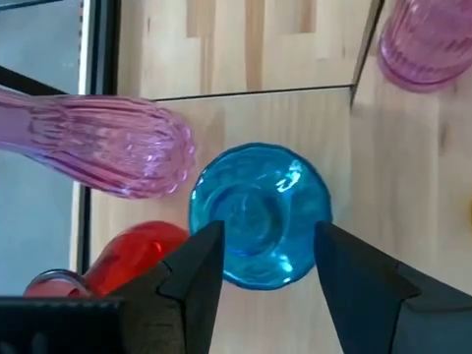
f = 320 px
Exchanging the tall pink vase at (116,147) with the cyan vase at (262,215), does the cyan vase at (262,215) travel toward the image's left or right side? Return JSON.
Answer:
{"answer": "left"}
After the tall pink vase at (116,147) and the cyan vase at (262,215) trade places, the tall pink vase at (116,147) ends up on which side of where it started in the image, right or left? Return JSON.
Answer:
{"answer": "right"}
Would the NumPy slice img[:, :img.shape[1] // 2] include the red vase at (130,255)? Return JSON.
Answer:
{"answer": "yes"}
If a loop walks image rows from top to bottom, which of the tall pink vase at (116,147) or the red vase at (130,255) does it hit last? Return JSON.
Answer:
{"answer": "the red vase"}
